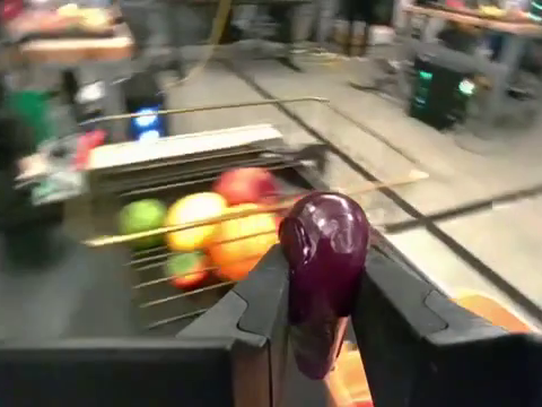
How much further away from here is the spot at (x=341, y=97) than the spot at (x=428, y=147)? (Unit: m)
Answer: Around 0.92 meters, I think.
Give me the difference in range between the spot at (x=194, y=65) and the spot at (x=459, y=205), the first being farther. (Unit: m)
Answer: Around 1.82 meters, I think.
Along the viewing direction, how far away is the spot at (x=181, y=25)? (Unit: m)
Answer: It's 3.53 meters away.
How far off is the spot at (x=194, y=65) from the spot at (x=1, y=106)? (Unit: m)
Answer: It's about 3.76 meters.
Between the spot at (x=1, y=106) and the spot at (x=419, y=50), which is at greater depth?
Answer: I think the spot at (x=419, y=50).
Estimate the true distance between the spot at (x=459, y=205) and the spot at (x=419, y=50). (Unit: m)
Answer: Close to 1.76 meters.
